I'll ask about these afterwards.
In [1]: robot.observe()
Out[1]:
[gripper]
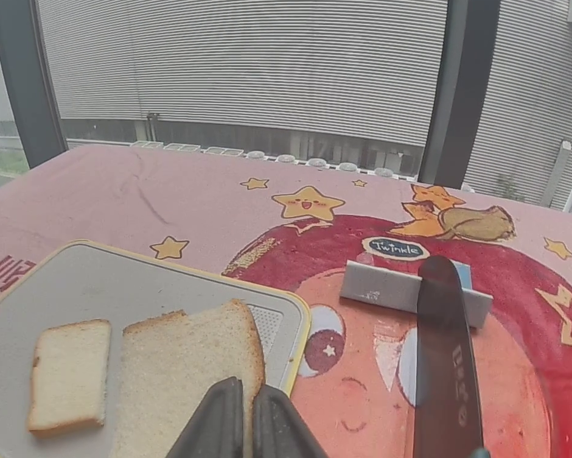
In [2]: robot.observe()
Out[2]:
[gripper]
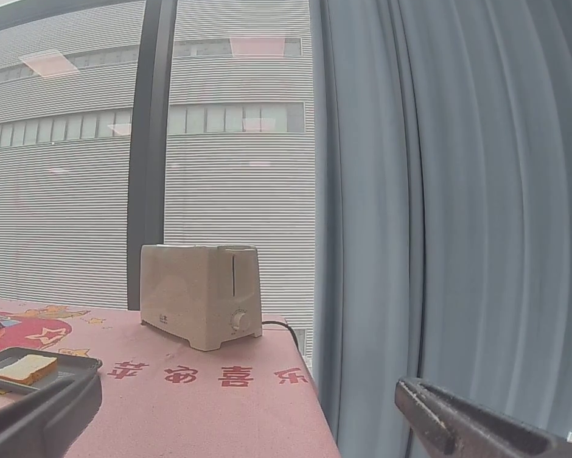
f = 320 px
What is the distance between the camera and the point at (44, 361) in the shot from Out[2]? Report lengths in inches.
12.2 in
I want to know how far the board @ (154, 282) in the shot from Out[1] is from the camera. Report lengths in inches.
9.8 in
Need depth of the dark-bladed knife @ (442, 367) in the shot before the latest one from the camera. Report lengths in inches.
6.2 in
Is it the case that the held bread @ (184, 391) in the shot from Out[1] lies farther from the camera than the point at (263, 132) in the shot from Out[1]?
No
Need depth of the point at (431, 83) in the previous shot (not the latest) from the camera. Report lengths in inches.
28.2 in
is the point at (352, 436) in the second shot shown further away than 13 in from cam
Yes
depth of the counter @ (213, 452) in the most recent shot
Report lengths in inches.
8.6 in
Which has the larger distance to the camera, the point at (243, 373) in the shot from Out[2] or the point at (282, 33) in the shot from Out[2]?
The point at (282, 33) in the shot from Out[2]
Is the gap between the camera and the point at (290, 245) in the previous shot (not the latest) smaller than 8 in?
No
